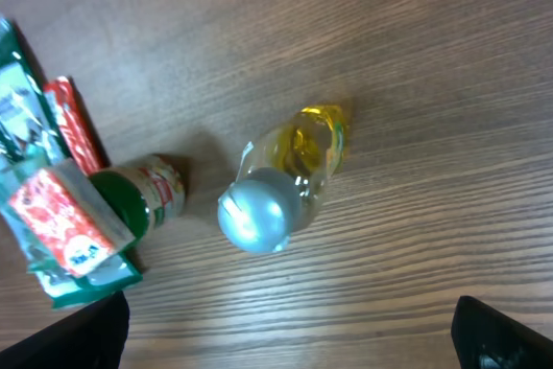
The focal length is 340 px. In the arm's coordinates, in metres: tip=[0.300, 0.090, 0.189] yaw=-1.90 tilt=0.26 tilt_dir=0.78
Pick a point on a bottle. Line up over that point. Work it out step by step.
Bottle: pixel (270, 202)
Where the gripper would land: (346, 157)
Gap right in the image ≈ -0.017 m
Gap up in the image ≈ 0.018 m (as if seen from straight overhead; perspective puts the point's pixel below the landing spot)
Image right, in the arm's axes = (cos(yaw), sin(yaw)) = (cos(-1.90), sin(-1.90)) = (-0.323, -0.946)
Image up, in the arm's axes = (-sin(yaw), cos(yaw)) = (0.946, -0.323)
Move = gap right × image right + gap up × image up = -0.017 × (-0.323, -0.946) + 0.018 × (0.946, -0.323) = (0.023, 0.010) m
New position = tip + move = (0.300, 0.090) + (0.023, 0.010) = (0.323, 0.100) m
Length of the move = √(0.023² + 0.010²) = 0.025 m
Lined up to begin with (within 0.02 m)? 0.025 ≥ 0.02, so no
